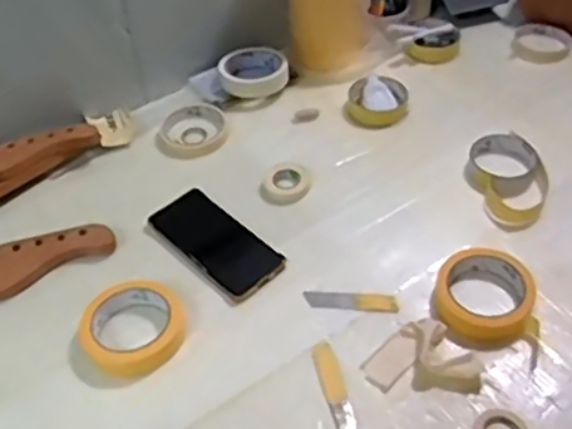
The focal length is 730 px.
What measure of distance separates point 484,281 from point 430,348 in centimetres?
11.0

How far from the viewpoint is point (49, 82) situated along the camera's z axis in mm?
956

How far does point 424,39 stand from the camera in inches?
41.60

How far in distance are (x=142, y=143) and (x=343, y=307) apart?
0.37m

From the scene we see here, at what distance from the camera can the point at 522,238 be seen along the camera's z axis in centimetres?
79.3

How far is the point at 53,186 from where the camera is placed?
917 mm

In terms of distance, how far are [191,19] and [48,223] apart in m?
0.37

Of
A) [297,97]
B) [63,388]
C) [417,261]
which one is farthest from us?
[297,97]

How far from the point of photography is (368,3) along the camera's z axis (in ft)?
3.38

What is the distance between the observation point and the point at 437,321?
0.72m

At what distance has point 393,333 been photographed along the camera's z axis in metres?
0.74

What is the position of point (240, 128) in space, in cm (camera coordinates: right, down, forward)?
(-6.1, -11.4, 97.4)

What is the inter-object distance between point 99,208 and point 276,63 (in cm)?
33.3

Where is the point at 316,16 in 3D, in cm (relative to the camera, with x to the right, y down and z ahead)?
(4.2, -27.0, 99.9)

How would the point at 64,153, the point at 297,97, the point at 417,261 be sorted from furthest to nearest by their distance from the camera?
the point at 297,97, the point at 64,153, the point at 417,261

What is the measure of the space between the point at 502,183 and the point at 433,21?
0.34m

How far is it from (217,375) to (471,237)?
31.8cm

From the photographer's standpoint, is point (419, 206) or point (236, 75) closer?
point (419, 206)

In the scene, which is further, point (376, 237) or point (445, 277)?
point (376, 237)

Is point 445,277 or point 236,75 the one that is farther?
point 236,75

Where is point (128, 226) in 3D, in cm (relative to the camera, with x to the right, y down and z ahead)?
(-18.2, 1.4, 85.5)

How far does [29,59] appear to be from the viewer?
0.92 metres

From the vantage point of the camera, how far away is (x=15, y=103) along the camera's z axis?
949 millimetres
